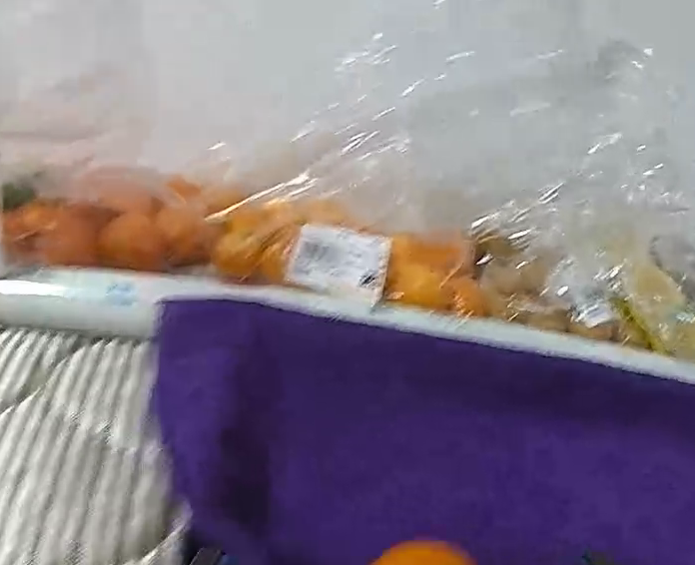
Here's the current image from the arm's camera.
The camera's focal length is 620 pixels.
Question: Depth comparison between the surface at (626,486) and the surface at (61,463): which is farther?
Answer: The surface at (626,486).

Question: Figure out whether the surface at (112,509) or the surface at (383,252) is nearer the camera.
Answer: The surface at (112,509).

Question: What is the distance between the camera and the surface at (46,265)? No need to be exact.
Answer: 29 cm.

